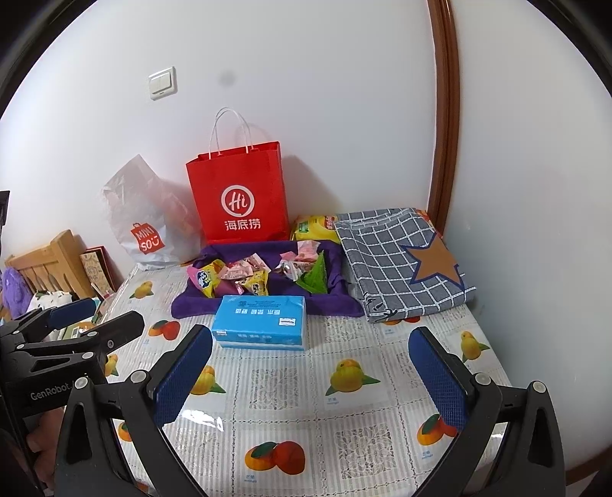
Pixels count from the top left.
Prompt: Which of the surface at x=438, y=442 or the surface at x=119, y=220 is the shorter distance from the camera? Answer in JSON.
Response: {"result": "surface at x=438, y=442"}

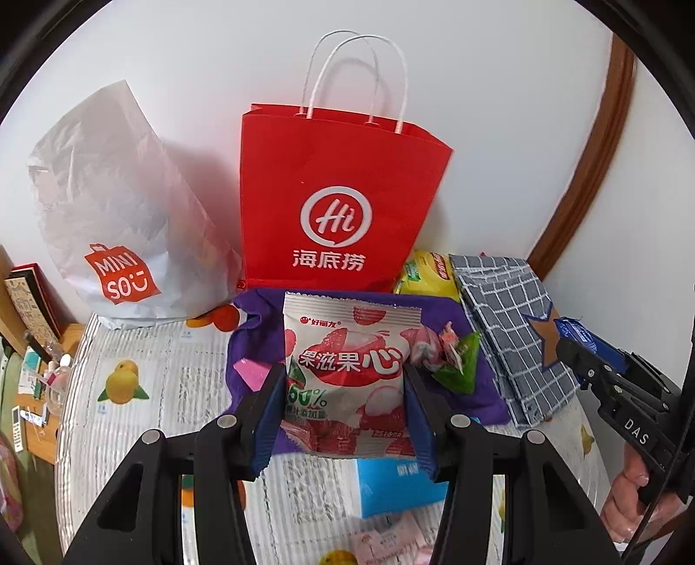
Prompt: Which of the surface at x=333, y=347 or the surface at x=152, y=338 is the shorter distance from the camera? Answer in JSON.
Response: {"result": "surface at x=333, y=347"}

